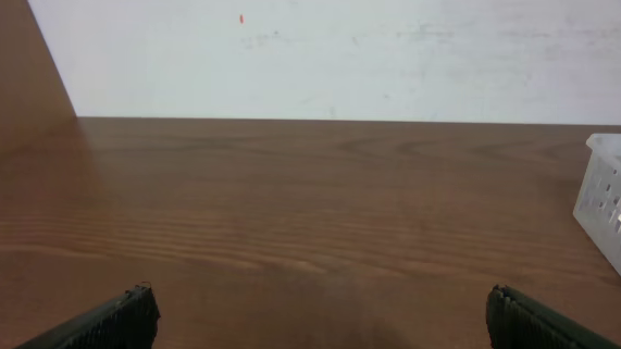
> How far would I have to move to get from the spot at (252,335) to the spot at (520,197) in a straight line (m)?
0.337 metres.
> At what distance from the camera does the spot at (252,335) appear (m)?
0.272 metres.
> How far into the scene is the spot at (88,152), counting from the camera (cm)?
55.6 centimetres.
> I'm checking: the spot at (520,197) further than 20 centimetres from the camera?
Yes.
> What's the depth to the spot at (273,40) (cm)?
55.4 centimetres.
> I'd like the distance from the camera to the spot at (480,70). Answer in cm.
53.4 centimetres.
